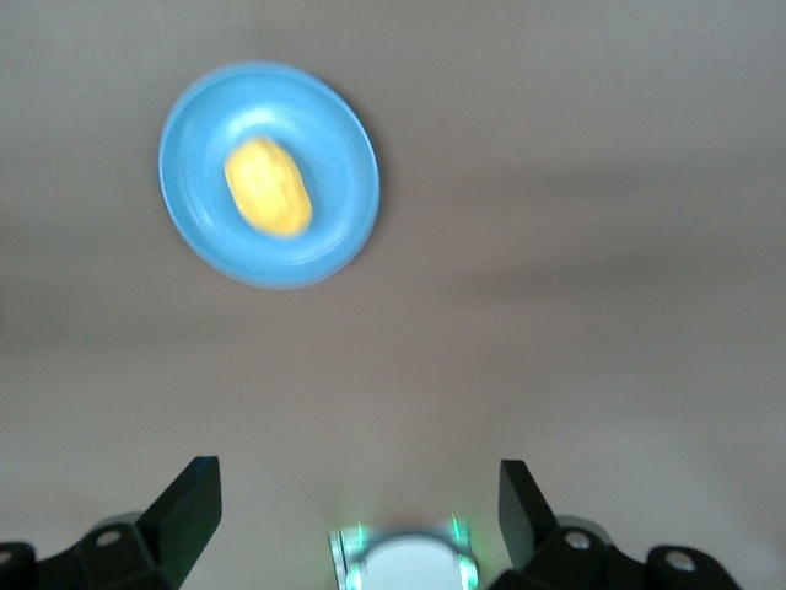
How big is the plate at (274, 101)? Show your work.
True size ≈ 20.5 cm
Opposite edges: (268, 63), (268, 287)
Size in the image = 287 - 63 = 224 px
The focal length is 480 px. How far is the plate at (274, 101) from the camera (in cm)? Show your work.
Depth = focal length · true size / size in the image = 480 · 20.5 / 224 = 43.9 cm
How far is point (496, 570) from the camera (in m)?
0.692
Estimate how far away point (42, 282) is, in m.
0.494
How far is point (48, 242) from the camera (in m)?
0.477
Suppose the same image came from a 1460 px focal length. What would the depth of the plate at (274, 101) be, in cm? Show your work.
Depth = focal length · true size / size in the image = 1460 · 20.5 / 224 = 133.6 cm
